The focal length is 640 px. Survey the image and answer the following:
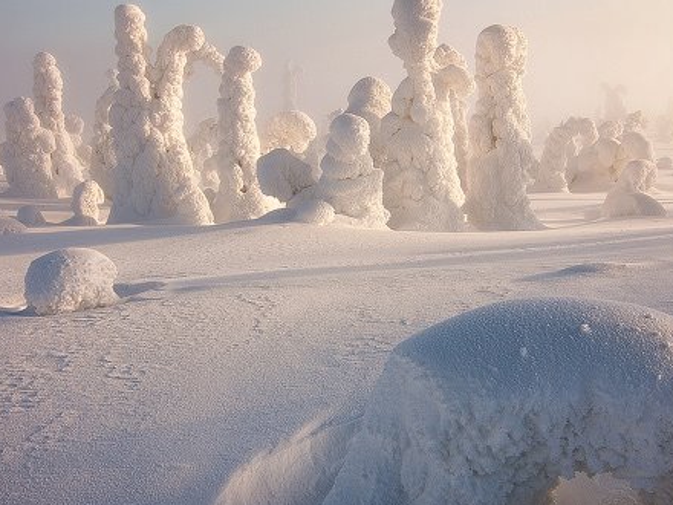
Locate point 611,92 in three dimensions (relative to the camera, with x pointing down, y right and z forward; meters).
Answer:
(-10.49, 18.17, 43.18)

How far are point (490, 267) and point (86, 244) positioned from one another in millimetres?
6652

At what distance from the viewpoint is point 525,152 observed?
13.9 meters

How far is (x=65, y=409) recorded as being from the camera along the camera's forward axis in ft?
11.1

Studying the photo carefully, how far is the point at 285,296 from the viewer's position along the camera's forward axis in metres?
5.66

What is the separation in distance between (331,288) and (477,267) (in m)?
1.68

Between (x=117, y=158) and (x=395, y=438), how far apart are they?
12951 mm

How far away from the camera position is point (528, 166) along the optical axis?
1383 centimetres

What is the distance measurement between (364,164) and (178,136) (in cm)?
467

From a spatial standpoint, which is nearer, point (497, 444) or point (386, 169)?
point (497, 444)

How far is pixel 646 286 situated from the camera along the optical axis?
4972mm

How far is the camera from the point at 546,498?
82.8 inches

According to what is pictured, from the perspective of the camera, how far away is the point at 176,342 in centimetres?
449

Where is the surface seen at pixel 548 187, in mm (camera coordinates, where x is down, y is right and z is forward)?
(-2139, 7081, 21614)

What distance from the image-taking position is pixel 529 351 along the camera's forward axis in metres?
2.03

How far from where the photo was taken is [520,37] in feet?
45.6

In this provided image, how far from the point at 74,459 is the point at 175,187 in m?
11.1

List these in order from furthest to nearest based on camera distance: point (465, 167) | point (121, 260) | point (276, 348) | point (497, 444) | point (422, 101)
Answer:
point (465, 167)
point (422, 101)
point (121, 260)
point (276, 348)
point (497, 444)

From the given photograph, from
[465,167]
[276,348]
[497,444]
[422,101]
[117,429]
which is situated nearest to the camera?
[497,444]

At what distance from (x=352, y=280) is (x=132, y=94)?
9.27 m

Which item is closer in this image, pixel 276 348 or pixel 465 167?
pixel 276 348

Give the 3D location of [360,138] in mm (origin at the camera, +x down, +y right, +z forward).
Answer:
(-1901, 408, 10995)

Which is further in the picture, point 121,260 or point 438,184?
point 438,184
